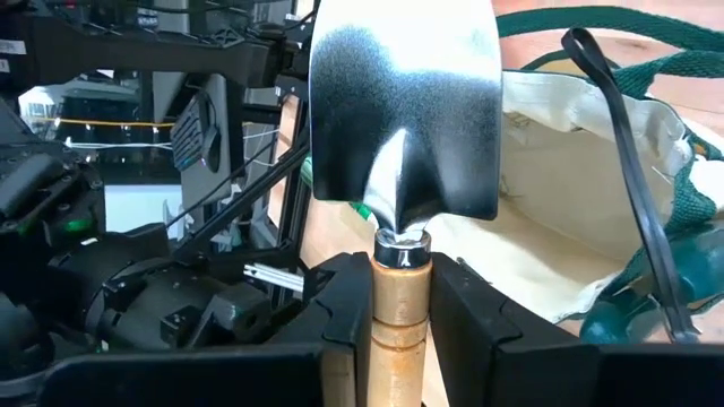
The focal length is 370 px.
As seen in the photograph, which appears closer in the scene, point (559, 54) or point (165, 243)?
point (165, 243)

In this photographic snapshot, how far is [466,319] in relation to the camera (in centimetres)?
7.0

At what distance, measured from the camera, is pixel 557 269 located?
316 mm

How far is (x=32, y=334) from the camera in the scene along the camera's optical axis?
0.542 feet

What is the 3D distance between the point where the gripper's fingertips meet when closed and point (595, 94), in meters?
0.124

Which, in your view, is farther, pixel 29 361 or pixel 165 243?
pixel 165 243

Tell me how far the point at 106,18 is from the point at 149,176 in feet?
11.649

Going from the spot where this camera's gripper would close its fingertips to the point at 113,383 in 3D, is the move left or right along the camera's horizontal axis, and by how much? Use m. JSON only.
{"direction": "left", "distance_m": 0.035}

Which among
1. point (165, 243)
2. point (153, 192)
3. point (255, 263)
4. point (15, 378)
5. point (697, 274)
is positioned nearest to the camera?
point (697, 274)

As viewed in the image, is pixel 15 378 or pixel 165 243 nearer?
pixel 15 378

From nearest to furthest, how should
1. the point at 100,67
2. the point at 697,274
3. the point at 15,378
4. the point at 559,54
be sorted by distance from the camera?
1. the point at 697,274
2. the point at 15,378
3. the point at 559,54
4. the point at 100,67

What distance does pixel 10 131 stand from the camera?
0.236 metres

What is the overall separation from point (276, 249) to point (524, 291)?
0.504 meters

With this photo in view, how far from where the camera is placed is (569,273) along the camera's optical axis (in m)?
0.308

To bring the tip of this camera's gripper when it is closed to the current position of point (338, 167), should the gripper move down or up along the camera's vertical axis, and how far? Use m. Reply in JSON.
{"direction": "up", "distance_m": 0.028}

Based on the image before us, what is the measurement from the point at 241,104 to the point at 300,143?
432mm

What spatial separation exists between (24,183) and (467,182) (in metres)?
0.224

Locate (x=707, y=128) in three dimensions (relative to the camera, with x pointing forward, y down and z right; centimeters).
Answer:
(23.4, -4.9, 21.8)

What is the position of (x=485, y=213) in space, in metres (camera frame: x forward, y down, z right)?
(0.090, 0.002, 0.029)

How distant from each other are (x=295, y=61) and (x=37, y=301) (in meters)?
0.487

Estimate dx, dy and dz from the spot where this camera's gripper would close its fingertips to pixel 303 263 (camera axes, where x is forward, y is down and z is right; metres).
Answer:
(0.626, 0.102, -0.141)

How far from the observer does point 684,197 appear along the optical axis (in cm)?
13.1

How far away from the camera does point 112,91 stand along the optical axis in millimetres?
3330

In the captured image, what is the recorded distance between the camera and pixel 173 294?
0.171 metres

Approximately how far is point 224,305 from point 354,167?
0.111 metres

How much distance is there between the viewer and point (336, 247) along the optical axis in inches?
24.49

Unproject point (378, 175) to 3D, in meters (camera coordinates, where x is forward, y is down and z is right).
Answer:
(0.090, -0.007, 0.002)
